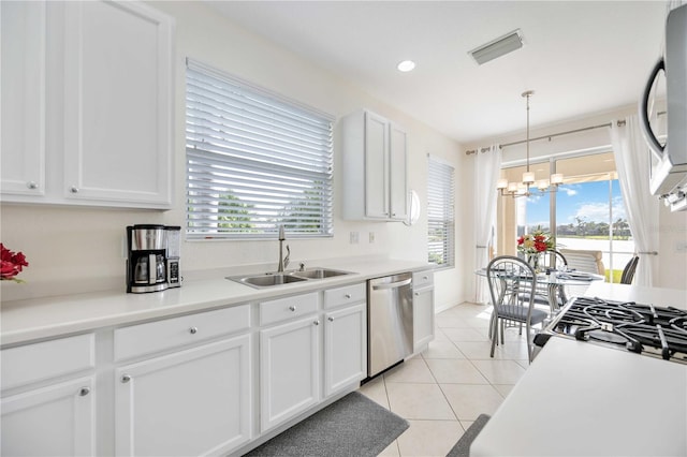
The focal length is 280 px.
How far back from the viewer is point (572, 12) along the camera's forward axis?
6.77ft

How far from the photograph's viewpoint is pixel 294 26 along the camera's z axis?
2201mm

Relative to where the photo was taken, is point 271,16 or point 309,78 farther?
point 309,78

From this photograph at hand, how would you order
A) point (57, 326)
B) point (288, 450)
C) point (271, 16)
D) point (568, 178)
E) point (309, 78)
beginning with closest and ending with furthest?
point (57, 326) < point (288, 450) < point (271, 16) < point (309, 78) < point (568, 178)

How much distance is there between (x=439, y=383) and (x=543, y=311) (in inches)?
57.3

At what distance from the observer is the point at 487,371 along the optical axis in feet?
8.51

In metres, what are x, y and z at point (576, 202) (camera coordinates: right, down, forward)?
(3.47, -0.39, 4.23)

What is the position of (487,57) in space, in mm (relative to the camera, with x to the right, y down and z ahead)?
(1288, -1527, 2539)

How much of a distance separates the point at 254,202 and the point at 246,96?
838 millimetres

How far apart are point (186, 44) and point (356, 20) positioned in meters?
1.23

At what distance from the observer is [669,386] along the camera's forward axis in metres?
0.62

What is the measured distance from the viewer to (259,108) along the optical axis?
7.60 feet

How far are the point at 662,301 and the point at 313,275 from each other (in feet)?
6.94

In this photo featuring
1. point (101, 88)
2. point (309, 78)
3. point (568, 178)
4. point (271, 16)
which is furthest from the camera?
point (568, 178)

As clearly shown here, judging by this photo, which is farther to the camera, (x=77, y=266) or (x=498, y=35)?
(x=498, y=35)

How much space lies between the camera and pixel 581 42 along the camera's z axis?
7.80 feet

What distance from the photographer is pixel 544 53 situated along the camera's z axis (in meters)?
2.52

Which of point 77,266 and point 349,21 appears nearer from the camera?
point 77,266

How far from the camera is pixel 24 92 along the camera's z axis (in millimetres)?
1185

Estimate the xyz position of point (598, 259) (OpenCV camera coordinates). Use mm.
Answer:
(3539, 425, 3951)

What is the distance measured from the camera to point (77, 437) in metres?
1.08

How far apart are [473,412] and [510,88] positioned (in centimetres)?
320

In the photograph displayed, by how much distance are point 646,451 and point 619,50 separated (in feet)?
11.1
